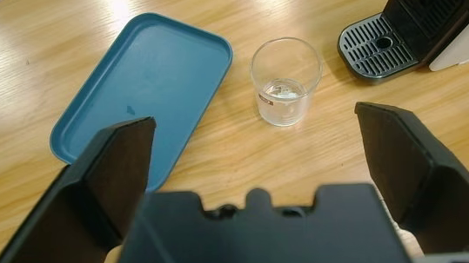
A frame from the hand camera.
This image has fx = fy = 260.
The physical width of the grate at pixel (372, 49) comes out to 73 mm.
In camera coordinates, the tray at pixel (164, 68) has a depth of 362 mm.
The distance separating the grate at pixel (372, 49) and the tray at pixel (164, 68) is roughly 277 mm.
